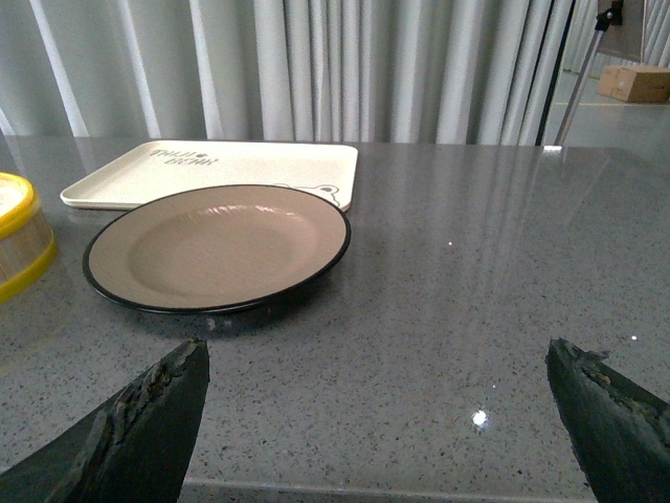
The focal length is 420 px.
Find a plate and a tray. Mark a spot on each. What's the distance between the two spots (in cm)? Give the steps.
Plate: at (213, 248), depth ~ 39.7 cm
Tray: at (157, 170), depth ~ 65.0 cm
Difference in the image plane ~ 20.6 cm
Depth difference = 65.0 - 39.7 = 25.3 cm
Distance = sqrt(difference in the image plane**2 + depth difference**2) = sqrt(20.6**2 + 25.3**2) = 32.6 cm
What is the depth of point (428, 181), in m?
0.618
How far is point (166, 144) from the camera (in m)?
0.748
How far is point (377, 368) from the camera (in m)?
0.296
